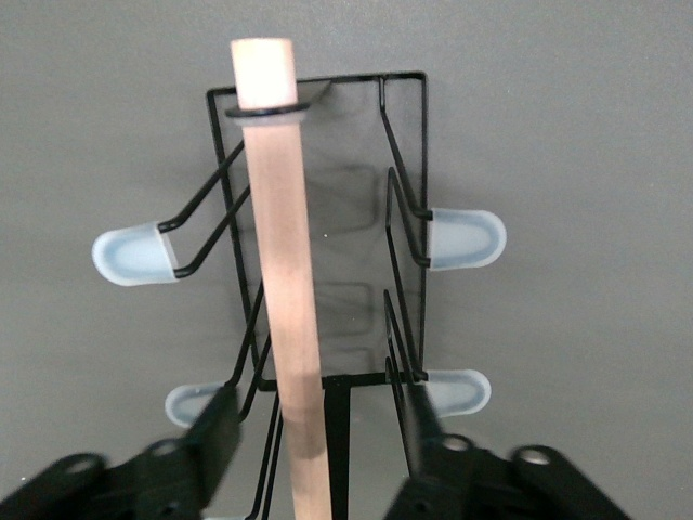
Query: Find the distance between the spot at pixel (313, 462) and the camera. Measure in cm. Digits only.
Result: 14.1
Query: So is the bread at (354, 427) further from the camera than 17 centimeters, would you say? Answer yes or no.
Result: No bread in this image.
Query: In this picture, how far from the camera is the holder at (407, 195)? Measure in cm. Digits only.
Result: 27.7
